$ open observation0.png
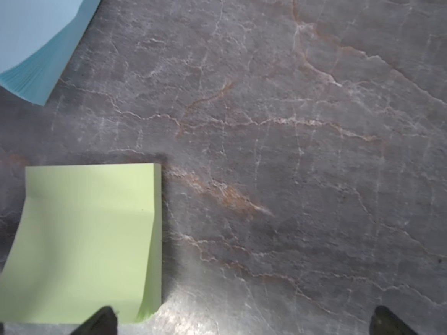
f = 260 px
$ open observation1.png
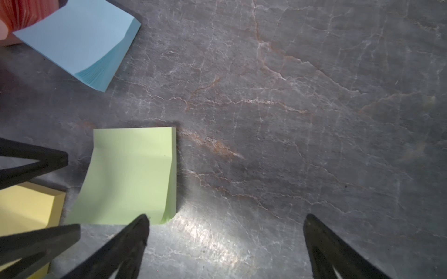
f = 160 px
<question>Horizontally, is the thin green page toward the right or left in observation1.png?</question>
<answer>left</answer>
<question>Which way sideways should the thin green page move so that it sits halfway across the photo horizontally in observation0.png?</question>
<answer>right</answer>
